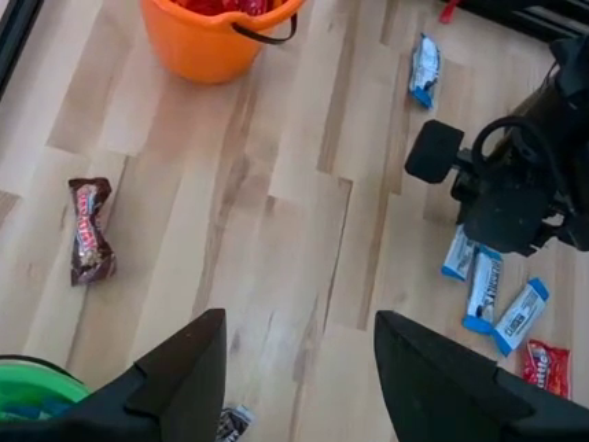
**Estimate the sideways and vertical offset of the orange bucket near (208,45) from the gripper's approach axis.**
5.8 cm to the left, 9.1 cm up

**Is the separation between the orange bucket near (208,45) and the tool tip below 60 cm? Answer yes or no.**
Yes

